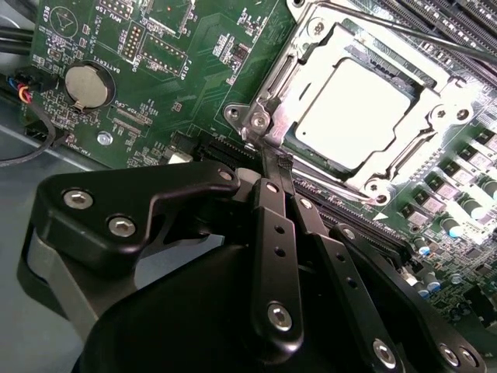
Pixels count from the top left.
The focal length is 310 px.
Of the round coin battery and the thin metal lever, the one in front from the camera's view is the round coin battery.
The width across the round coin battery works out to 23 mm.
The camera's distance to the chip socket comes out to 127 mm.
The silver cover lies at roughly 142 mm from the camera.
